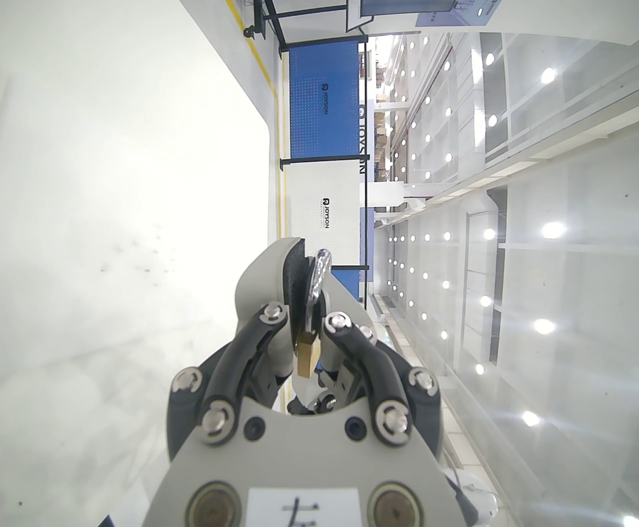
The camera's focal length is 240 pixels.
Question: How long would a straight line from the surface at column 264, row 42 to the surface at column 358, row 73 be? (Unit: feet) Tell me briefly.
Answer: Somewhere around 3.9 ft.

Question: Guess how far the surface at column 98, row 295 is from the lens. (Unit: feet) Tell me briefly.
Answer: Its depth is about 0.7 ft.

Question: Of the surface at column 358, row 73 and the surface at column 531, row 487, which is a longer way from the camera? Tell me briefly.
Answer: The surface at column 531, row 487 is further.

Question: I'd like the distance from the camera to the surface at column 548, row 482. (Unit: feet) Tell me briefly.
Answer: The surface at column 548, row 482 sits about 13.4 ft away.

Question: Depth reading at the surface at column 264, row 42? (Unit: feet) Tell me briefly.
Answer: It's roughly 7.9 ft from the lens.

